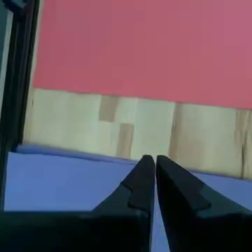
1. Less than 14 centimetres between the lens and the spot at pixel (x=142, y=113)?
no
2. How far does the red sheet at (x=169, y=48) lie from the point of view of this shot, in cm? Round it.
26 centimetres
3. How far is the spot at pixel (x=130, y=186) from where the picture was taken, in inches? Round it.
3 inches
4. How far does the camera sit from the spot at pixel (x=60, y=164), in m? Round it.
0.27 metres
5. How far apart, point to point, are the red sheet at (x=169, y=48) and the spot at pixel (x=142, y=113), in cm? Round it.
8 centimetres
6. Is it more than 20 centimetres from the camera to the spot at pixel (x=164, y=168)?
no
